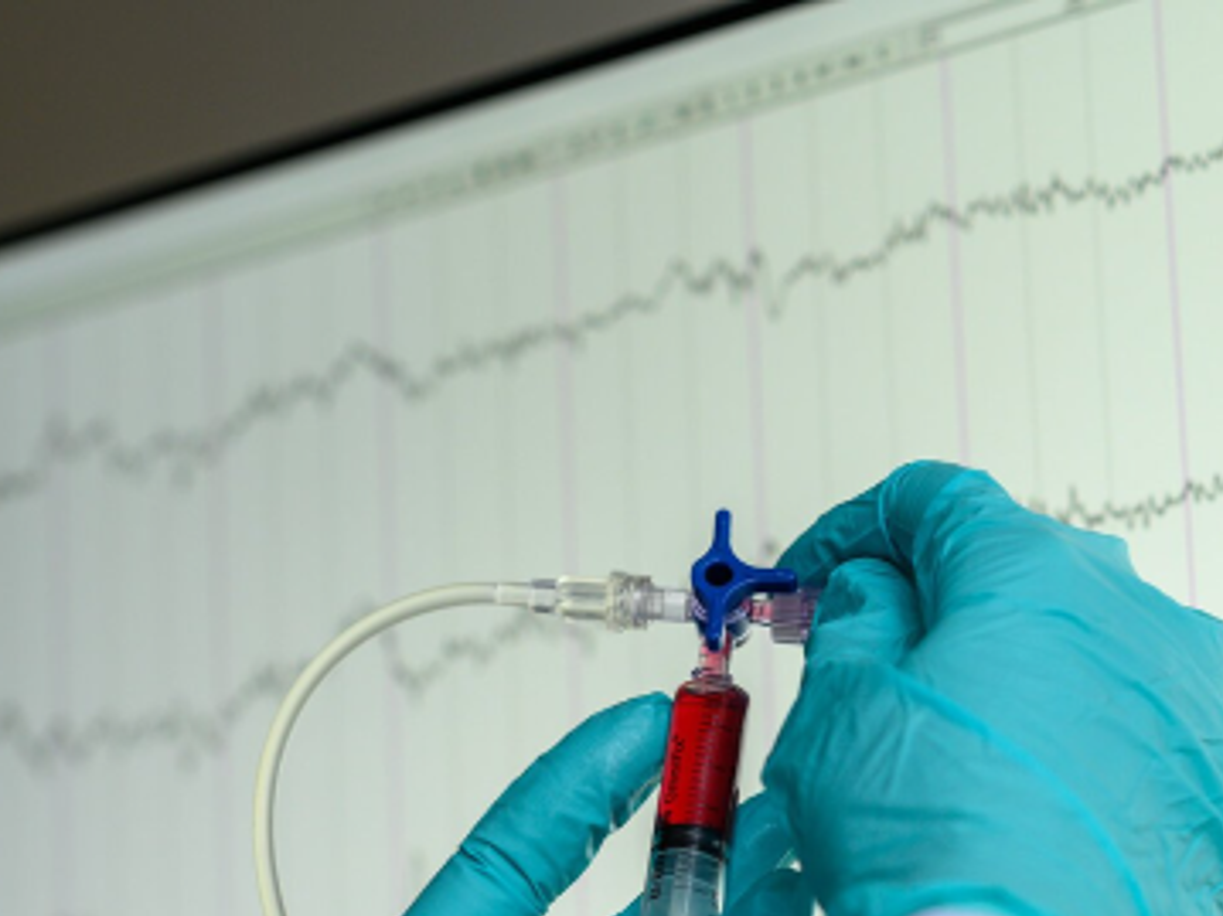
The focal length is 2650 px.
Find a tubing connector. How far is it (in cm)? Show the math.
Pixel: (601, 601)
Endpoints: (495, 590), (689, 607)
Size in pixels = √((689 − 495)² + (607 − 590)²) = 195 px
True size ≈ 3.7 cm
Depth = focal length × true size / size in pixels = 2650 × 3.7 / 195 = 50.3 cm
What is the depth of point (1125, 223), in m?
0.597
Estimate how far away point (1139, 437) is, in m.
0.591
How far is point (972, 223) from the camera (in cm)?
62.1
